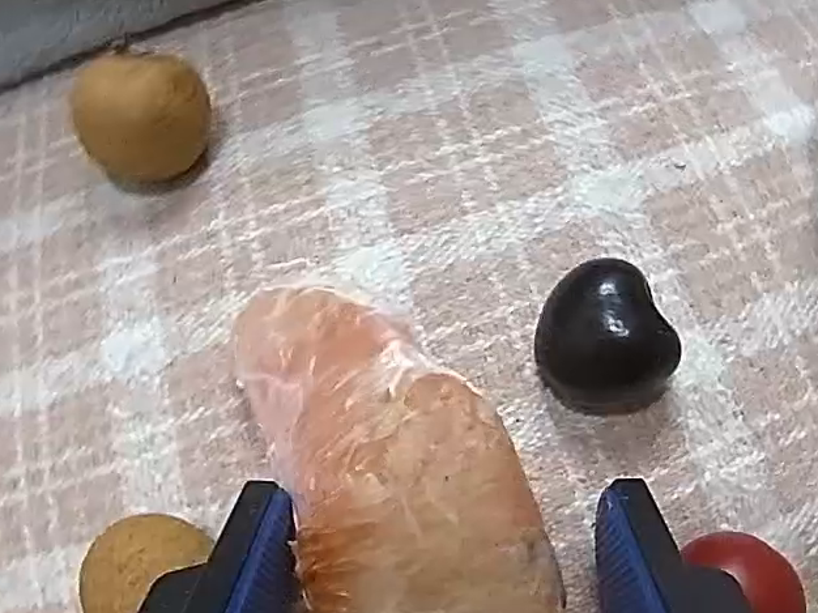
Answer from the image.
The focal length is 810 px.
> I'm wondering whether the dark fruit at x=603, y=341 is less wide than 4.4cm. (Y/N)
Y
> What's the distance between the dark fruit at x=603, y=341 and the peeled pink pomelo segment at x=421, y=548? Answer in a sentence.
Taking depth into account, the dark fruit at x=603, y=341 and the peeled pink pomelo segment at x=421, y=548 are 4cm apart.
> what depth is the dark fruit at x=603, y=341 at
Answer in a sentence.
The picture puts the dark fruit at x=603, y=341 at a depth of 13cm.
